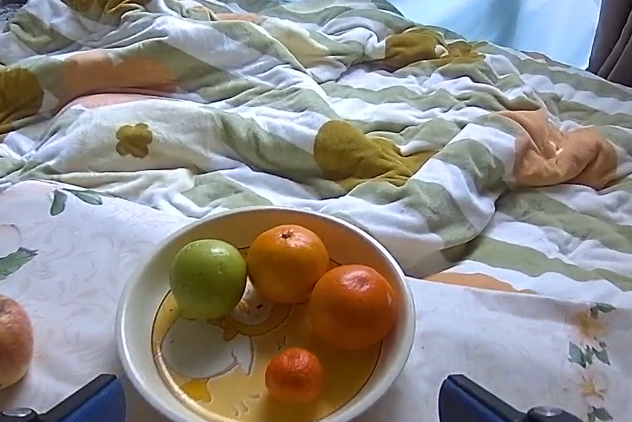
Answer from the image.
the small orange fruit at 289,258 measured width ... 0.05 m
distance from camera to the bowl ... 0.36 m
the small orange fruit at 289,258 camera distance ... 0.36 m
